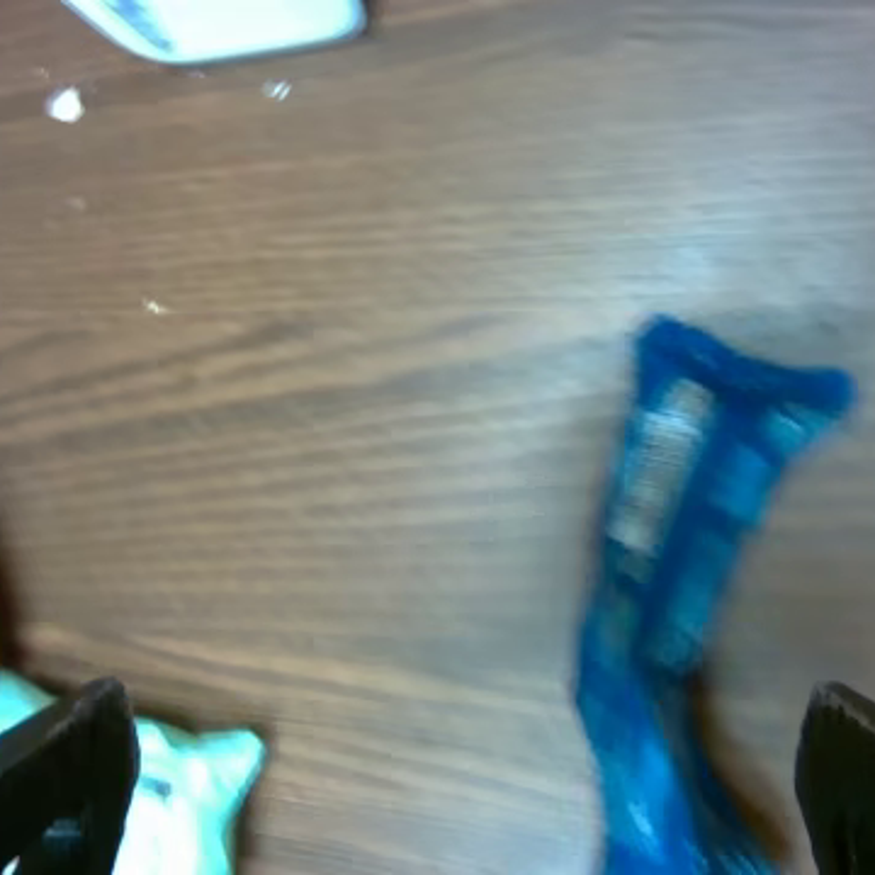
(1) The packet at x=195, y=766 left or right of gripper? Return JSON.
Solution: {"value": "left"}
(2) Relative to the gripper, is the blue wrapper at x=730, y=411 on the right or the left in this photo? Return JSON.
Solution: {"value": "right"}
(3) If the camera-carrying gripper advances 5 centimeters, do the fingertips stop short of the point even with the blue wrapper at x=730, y=411? Return JSON.
Solution: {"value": true}
